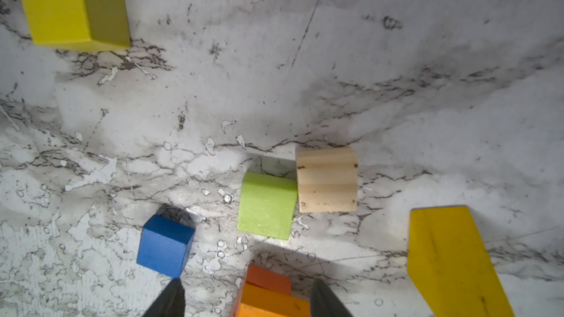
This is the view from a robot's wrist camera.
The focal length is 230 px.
The tan cube seen at (326,167) and the lime green block seen at (268,199): which one is closer to the gripper's fingertips?
1) the lime green block
2) the tan cube

1

Is the blue cube seen at (166,239) positioned to the right of the end effector?
1) Yes
2) No

2

Along the gripper's pointing axis, does a displacement of 3 cm bring the fingertips beyond the plane level with the blue cube seen at (166,239)?
1) Yes
2) No

2

Using the tan cube seen at (326,167) as the origin, is the blue cube seen at (166,239) up or down along the image's vertical axis?
1) up
2) down

2

